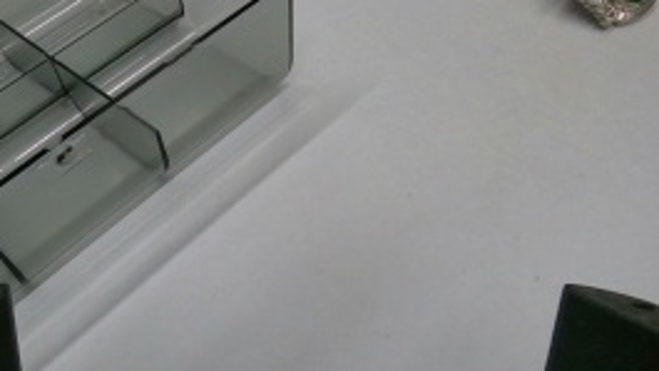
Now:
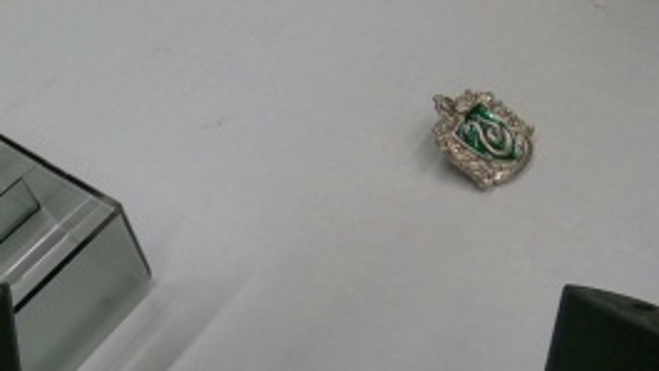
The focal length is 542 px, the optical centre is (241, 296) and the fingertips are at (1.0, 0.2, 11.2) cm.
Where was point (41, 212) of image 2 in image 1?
[178, 22]
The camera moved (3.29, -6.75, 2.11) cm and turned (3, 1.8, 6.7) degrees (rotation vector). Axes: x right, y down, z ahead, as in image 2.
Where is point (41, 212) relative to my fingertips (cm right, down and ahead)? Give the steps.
Same point in image 1: (178, 22)
Lens distortion: small
With the camera's turn undone = (178, 22) rotated by (-3, -1.8, -6.7) degrees = (133, 65)
Shift in y = 65 - 212 = -147 px
Pixels from centre = 65 - 296 = -231 px
Depth = (focal length * move down - pixels from centre * move ahead) / shift = (542 * (-6.75) - (-231) * 2.11) / (-147) = (-3658.5 - (-487.41)) / (-147) = -3171.09 / (-147) = 21.6 cm
Right of the camera = (x - centre x) * depth / focal length = (41 - 241) * 21.6 / 542 = -8.0 cm
Down from the camera = (y - centre y) * depth / focal length = (212 - 296) * 21.6 / 542 = -3.3 cm
From the fingertips = (right, down, depth) - fingertips = (-8.0, -3.3, 21.6) - (1.0, 0.2, 11.2) = (-9.0, -3.5, 10.4) cm
Between the fingers? no
